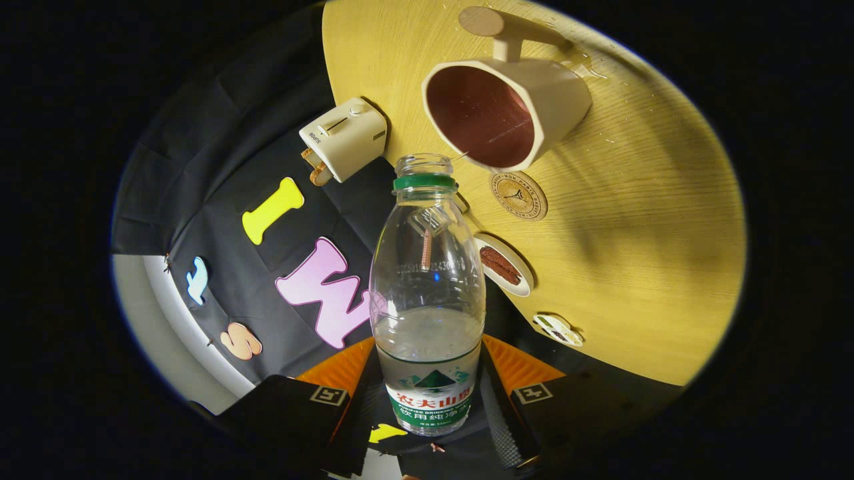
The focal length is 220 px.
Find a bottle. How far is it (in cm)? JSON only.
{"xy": [428, 293], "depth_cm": 9.1}
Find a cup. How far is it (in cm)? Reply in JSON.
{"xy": [505, 113], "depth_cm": 14.6}
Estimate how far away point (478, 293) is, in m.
0.102
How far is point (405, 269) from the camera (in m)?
0.092
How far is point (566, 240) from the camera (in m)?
0.268
